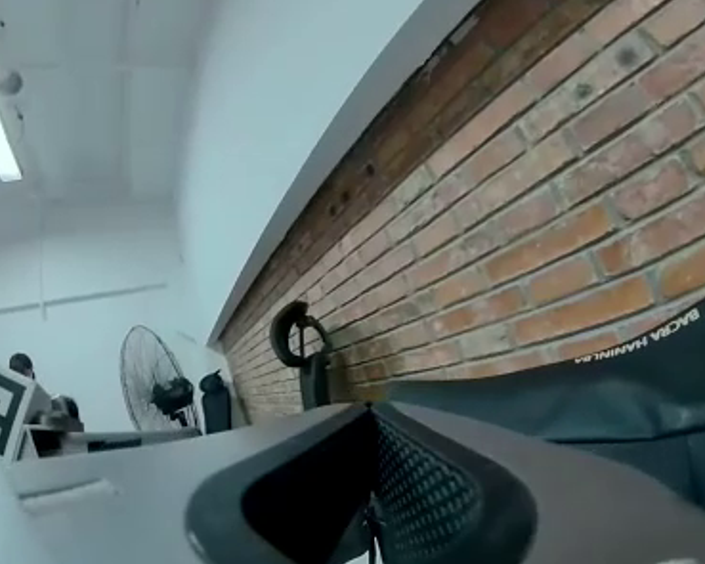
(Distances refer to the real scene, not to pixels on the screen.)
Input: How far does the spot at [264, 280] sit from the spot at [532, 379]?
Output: Roughly 127.8 centimeters
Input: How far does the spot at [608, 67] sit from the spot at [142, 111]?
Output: Roughly 259.9 centimeters
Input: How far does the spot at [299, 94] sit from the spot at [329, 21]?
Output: Roughly 17.8 centimeters
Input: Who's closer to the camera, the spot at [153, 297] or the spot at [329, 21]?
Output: The spot at [329, 21]
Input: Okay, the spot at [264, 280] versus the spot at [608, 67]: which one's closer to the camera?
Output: The spot at [608, 67]
